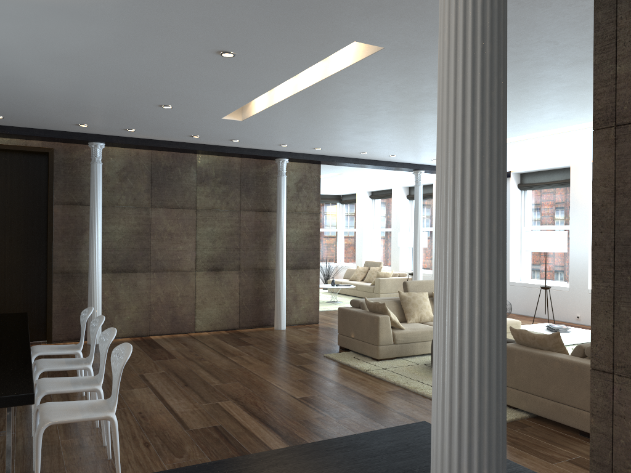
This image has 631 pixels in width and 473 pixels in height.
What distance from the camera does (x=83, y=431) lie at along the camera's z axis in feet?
14.3

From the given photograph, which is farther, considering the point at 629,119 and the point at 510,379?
the point at 510,379

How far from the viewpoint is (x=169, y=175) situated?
8.64m

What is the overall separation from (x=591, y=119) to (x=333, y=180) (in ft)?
25.0

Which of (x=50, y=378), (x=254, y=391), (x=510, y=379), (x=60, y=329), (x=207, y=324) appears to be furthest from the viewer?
(x=207, y=324)

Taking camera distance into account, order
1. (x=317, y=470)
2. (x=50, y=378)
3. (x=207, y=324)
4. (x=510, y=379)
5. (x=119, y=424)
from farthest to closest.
(x=207, y=324), (x=510, y=379), (x=119, y=424), (x=50, y=378), (x=317, y=470)

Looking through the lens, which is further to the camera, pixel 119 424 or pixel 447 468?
pixel 119 424

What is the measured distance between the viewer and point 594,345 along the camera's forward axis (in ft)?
7.53

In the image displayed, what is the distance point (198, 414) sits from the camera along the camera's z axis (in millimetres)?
4804

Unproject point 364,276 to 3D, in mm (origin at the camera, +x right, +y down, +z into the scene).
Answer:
(1326, 1076, 14793)

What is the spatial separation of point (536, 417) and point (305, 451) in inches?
153

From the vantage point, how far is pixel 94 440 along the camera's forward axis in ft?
13.7

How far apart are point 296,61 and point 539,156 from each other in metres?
6.35

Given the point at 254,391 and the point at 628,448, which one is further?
the point at 254,391

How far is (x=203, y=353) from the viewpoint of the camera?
732cm

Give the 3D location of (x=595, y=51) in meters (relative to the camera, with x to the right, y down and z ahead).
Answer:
(1.18, -0.78, 2.30)

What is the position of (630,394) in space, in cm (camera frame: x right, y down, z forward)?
(124, 62, 216)

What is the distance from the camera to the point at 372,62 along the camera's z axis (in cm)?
445

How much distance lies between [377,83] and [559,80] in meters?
1.62

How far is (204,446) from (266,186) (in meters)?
5.88

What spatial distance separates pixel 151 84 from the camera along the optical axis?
5150 millimetres

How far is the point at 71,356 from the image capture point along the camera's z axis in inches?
278

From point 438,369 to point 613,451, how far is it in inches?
55.8
